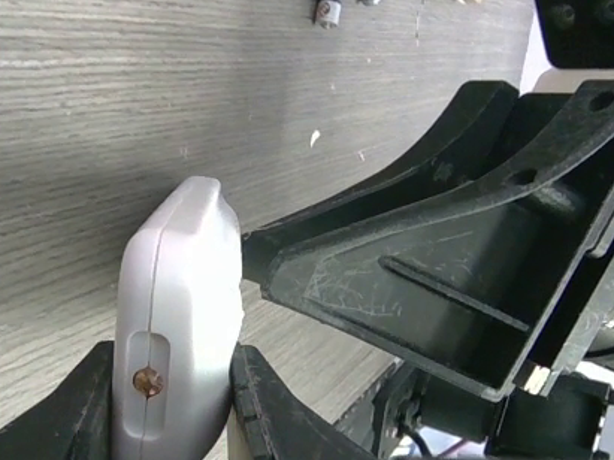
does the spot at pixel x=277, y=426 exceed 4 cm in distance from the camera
Yes

